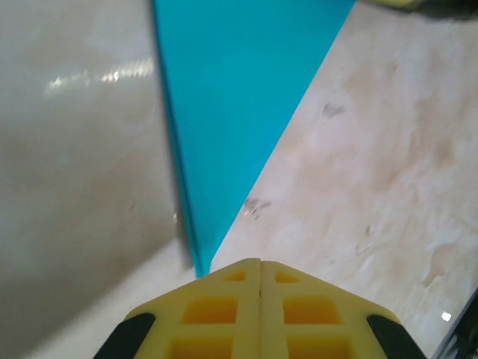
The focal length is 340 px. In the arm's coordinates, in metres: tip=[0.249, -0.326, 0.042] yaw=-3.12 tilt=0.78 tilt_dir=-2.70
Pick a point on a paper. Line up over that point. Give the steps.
Paper: pixel (234, 88)
Where the gripper would land: (205, 244)
Error right in the image: about 0.012 m
Error up in the image: about 0.052 m
Image right, in the arm's axes = (cos(yaw), sin(yaw)) = (cos(-3.12), sin(-3.12)) = (-1.000, -0.022)
Image up, in the arm's axes = (-sin(yaw), cos(yaw)) = (0.022, -1.000)
Move = error right * image right + error up * image up = 0.012 * (-1.000, -0.022) + 0.052 * (0.022, -1.000) = (-0.011, -0.052) m
Goal = tip + move = (0.249, -0.326) + (-0.011, -0.052) = (0.238, -0.378) m
Distance to move = sqrt((-0.011)^2 + (-0.052)^2) = 0.053 m
Lined up before the move (within 0.02 m)? 0.053 >= 0.02, so no
